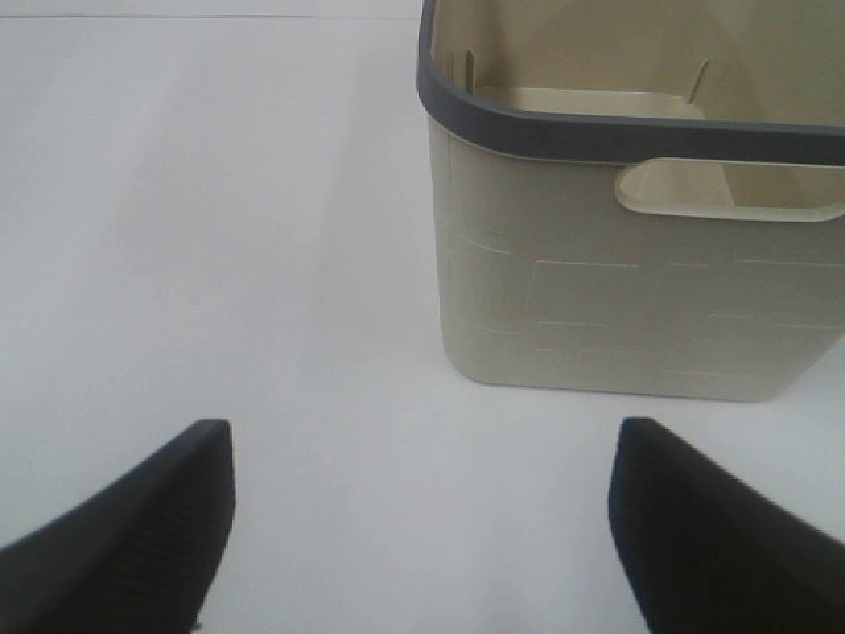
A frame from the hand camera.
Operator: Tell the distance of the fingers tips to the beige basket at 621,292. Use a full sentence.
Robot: Distance from the claw tips to the beige basket at 621,292 is estimated at 0.22 m.
